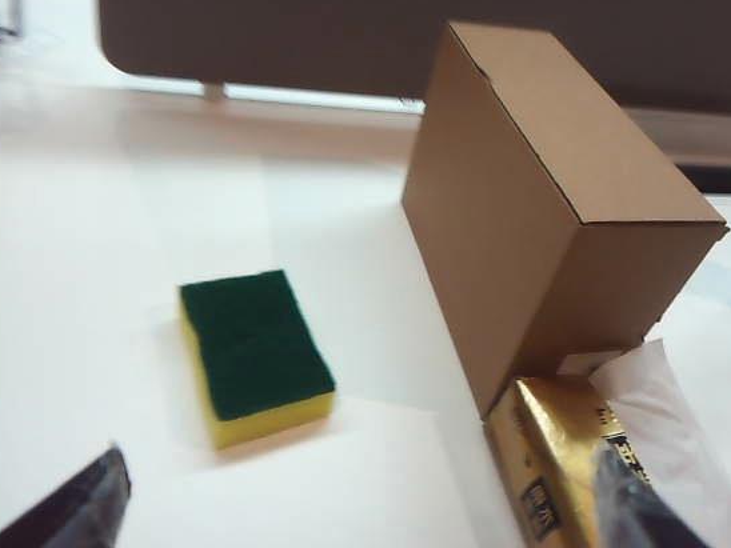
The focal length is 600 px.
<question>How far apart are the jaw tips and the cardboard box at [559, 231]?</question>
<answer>9.2 in.</answer>
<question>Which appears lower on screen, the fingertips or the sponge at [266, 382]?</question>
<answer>The fingertips.</answer>
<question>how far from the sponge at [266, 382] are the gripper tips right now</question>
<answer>10.6 in.</answer>
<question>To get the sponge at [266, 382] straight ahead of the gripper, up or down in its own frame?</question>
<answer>Down.</answer>
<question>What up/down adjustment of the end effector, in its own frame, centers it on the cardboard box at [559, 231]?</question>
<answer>Down 2.8 in.</answer>
